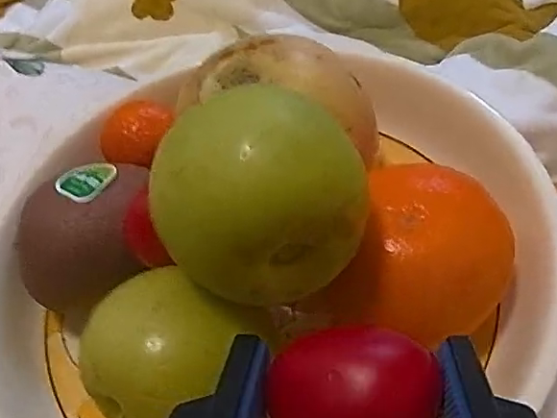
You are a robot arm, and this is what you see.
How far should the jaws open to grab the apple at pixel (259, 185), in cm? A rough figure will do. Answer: The apple at pixel (259, 185): about 5 cm.
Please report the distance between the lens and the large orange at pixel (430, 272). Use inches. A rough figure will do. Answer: Roughly 6 in from the viewpoint.
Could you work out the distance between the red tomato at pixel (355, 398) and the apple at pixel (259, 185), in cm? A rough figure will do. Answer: Just about 5 cm.
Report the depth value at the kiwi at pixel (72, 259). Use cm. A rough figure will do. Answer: About 17 cm.
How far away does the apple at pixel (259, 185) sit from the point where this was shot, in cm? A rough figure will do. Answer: Estimated at 12 cm.
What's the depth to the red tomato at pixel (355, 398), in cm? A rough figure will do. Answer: Roughly 10 cm from the viewpoint.
